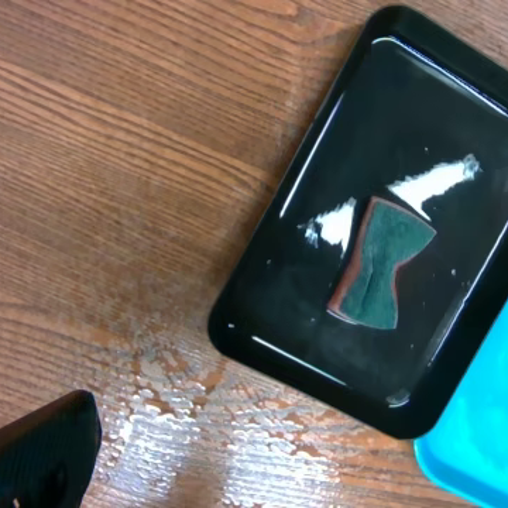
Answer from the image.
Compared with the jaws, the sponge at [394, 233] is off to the right.
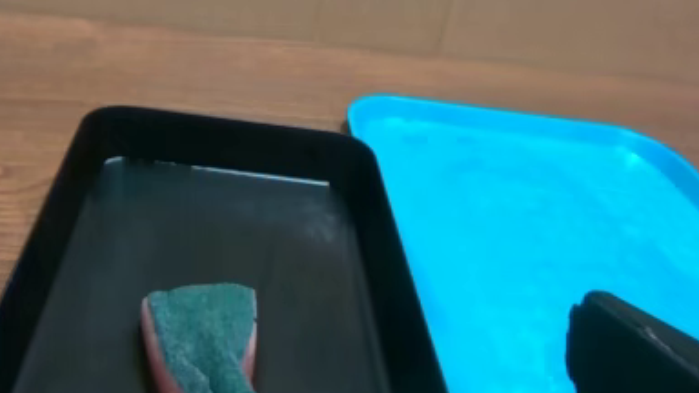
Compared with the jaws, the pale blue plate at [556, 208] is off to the right.
